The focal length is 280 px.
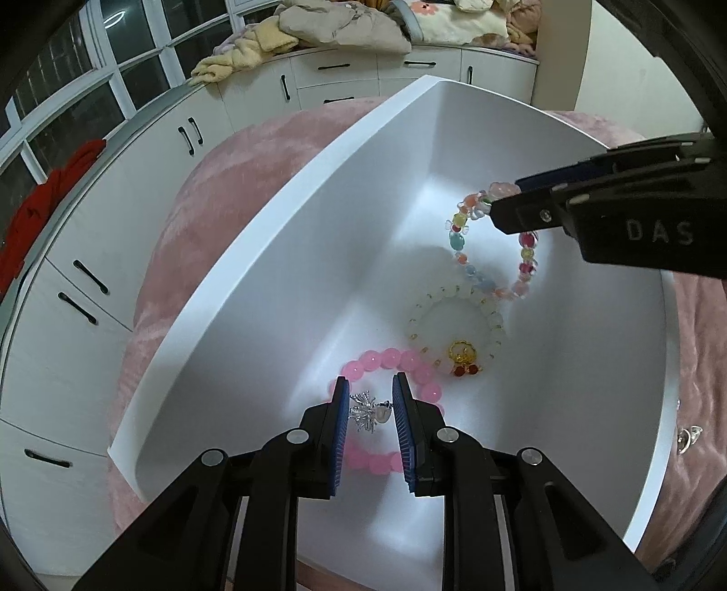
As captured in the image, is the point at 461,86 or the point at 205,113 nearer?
the point at 461,86

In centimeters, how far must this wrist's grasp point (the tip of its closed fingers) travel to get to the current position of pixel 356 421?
3.6

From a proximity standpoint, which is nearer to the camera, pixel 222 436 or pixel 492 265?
pixel 222 436

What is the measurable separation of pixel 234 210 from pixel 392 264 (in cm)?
15.5

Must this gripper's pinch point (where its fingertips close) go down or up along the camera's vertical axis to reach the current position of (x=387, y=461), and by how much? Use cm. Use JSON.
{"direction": "down", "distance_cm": 4.9}

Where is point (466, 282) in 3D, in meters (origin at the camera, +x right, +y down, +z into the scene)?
(0.070, -0.022, 0.186)

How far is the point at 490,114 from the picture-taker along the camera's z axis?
0.154 meters

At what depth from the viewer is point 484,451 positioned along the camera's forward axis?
0.227 ft

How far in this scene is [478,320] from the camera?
174 mm

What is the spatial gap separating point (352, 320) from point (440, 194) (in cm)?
14.3

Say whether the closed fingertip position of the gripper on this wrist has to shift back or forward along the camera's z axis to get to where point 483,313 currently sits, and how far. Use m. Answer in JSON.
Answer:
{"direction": "forward", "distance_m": 0.045}

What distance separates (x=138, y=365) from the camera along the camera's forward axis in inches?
6.95

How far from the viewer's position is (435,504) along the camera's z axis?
5.09 inches

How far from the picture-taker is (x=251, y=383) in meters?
0.111

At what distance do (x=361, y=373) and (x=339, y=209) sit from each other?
9.5 centimetres

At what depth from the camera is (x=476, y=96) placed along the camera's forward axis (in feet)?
0.484

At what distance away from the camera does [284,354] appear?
130mm

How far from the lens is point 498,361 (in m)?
0.162

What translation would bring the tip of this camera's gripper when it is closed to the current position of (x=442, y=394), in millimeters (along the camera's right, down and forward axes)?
(45, 13, 27)

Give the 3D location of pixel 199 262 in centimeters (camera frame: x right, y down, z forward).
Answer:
(-14.2, -4.4, 20.5)

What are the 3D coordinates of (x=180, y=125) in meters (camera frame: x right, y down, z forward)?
(-0.662, -0.668, 0.655)

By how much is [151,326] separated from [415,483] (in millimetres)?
244

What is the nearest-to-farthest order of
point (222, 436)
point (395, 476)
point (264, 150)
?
point (222, 436) → point (395, 476) → point (264, 150)

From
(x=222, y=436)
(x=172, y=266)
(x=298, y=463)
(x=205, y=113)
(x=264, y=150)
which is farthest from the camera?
(x=205, y=113)

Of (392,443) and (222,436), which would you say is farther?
(392,443)

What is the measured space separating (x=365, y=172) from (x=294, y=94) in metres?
1.233

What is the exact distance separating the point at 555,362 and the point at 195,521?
20.4cm
